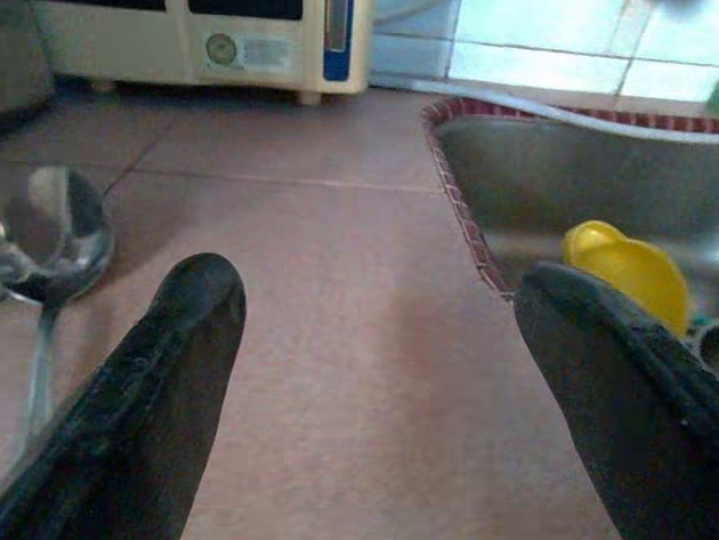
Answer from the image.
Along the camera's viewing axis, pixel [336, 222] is 22.7 centimeters out.
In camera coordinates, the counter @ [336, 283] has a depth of 18.8 centimeters.
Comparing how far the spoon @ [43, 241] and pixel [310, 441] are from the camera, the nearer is pixel [310, 441].
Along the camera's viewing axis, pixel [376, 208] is 24.3 centimeters out.
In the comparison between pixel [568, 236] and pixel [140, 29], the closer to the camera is pixel [140, 29].
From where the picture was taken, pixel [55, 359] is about 14.6 centimeters away.
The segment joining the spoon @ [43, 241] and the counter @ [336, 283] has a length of 11.2 centimeters.
